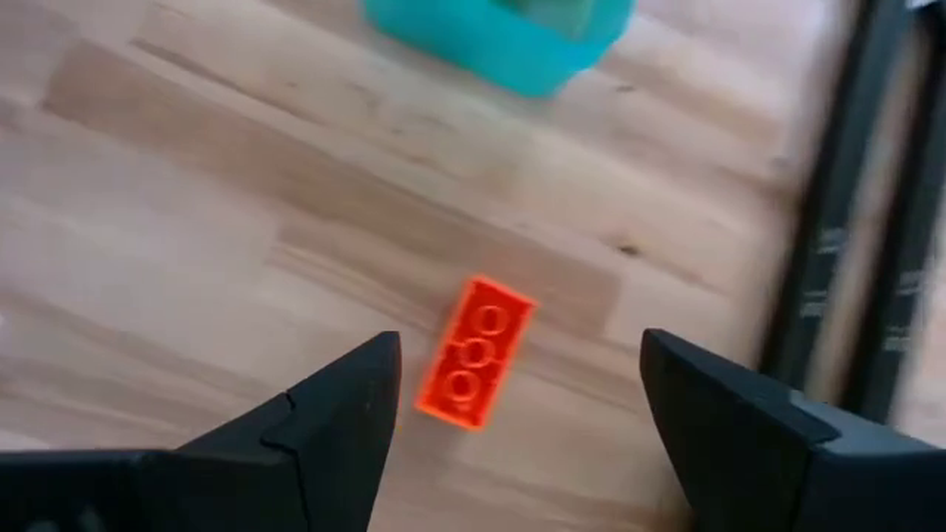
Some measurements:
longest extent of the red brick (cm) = 6.6
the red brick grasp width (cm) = 3.4
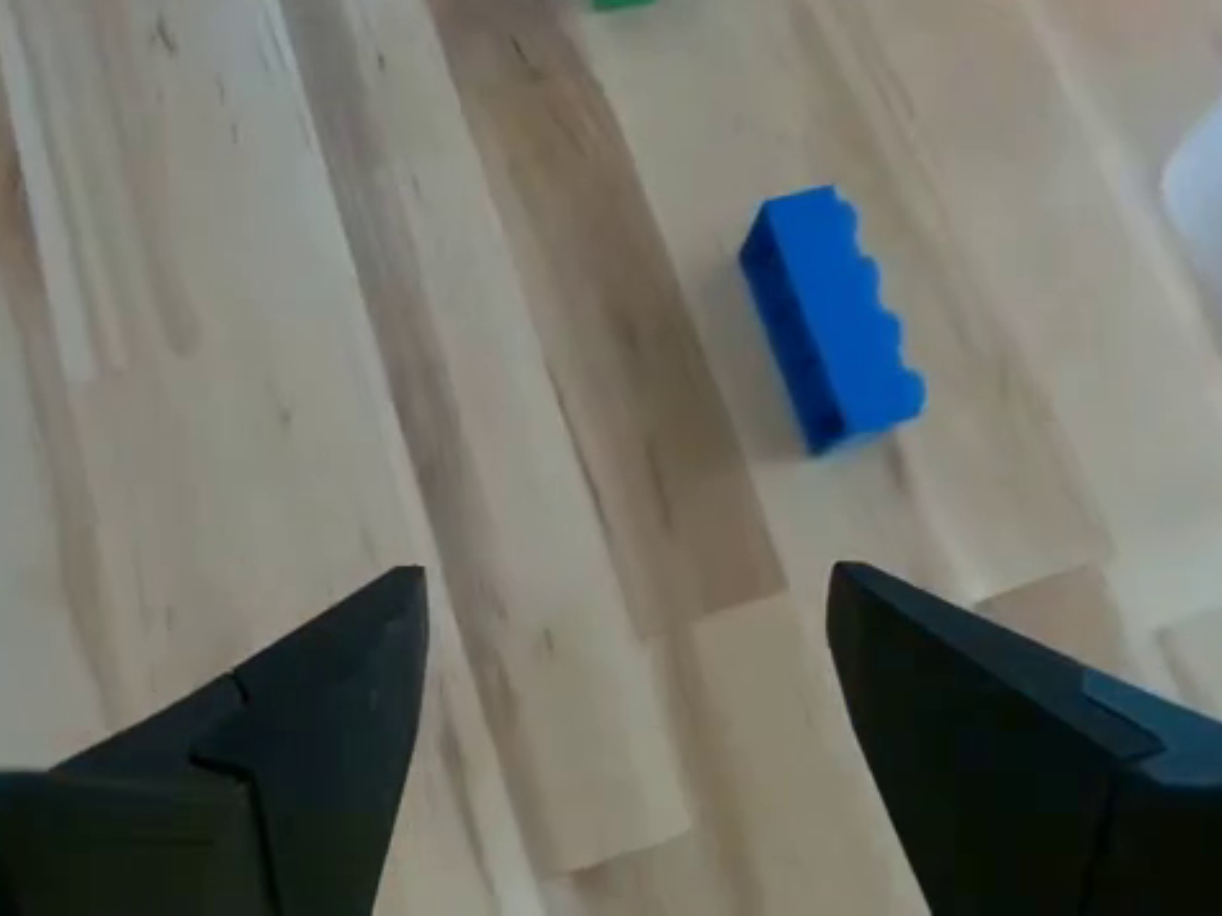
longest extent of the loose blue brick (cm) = 6.4
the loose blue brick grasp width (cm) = 3.2
